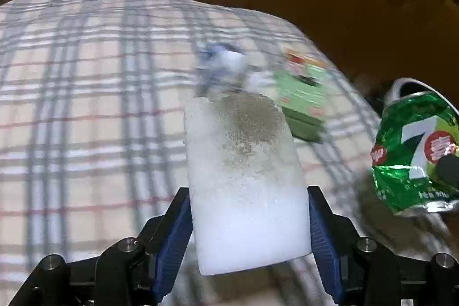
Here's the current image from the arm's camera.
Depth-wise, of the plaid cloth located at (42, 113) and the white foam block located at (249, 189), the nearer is the white foam block.
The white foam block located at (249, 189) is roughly 5 centimetres across.
